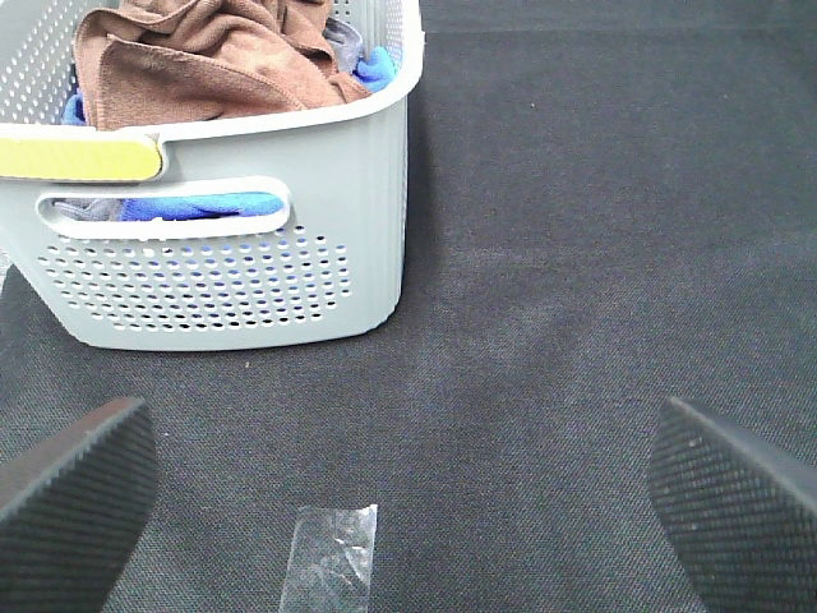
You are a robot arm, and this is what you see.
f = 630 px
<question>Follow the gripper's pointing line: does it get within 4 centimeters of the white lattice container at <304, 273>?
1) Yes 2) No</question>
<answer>2)</answer>
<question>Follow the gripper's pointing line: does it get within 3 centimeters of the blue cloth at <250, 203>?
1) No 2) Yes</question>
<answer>1)</answer>
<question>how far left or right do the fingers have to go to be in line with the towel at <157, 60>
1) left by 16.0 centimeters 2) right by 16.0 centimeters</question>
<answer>1)</answer>
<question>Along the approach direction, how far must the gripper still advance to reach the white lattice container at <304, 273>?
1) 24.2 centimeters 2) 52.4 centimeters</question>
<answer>1)</answer>
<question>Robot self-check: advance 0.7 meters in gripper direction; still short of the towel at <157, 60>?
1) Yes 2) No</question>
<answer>2)</answer>
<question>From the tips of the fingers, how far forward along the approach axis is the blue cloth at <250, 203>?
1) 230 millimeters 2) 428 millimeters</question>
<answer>1)</answer>
